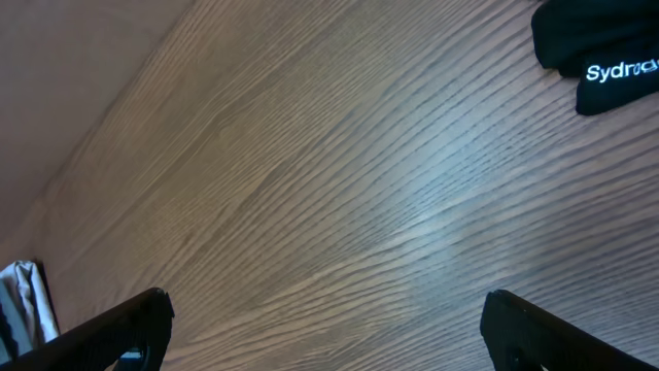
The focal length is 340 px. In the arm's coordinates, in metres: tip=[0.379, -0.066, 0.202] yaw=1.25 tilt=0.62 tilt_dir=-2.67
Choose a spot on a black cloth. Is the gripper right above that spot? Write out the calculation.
Black cloth: at (595, 35)
Where the gripper would land: (441, 224)
Error right in the image ≈ 0.097 m
Error up in the image ≈ 0.127 m
Image right, in the arm's axes = (cos(yaw), sin(yaw)) = (cos(1.25), sin(1.25)) = (0.315, 0.949)
Image up, in the arm's axes = (-sin(yaw), cos(yaw)) = (-0.949, 0.315)
Move = error right · image right + error up · image up = 0.097 · (0.315, 0.949) + 0.127 · (-0.949, 0.315) = (-0.090, 0.132) m
Target = tip + move = (0.379, -0.066) + (-0.090, 0.132) = (0.289, 0.066) m
Length of the move = √((-0.090)² + 0.132²) = 0.160 m
Lined up (within 0.02 m)? 0.160 ≥ 0.02, so no
